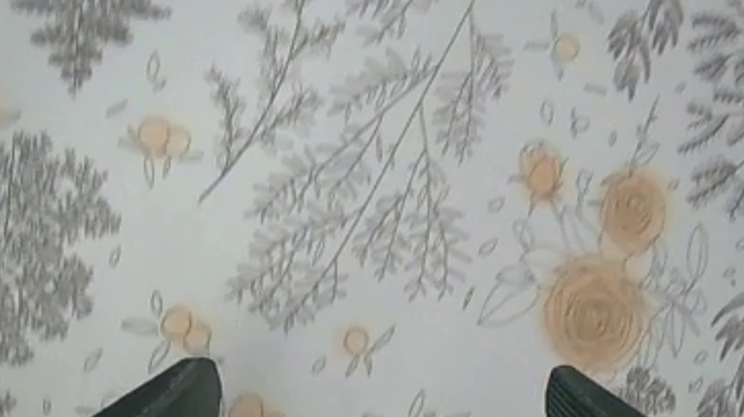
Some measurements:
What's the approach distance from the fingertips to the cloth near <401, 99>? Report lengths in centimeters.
About 14.4cm

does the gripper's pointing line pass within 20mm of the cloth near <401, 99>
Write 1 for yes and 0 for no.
0

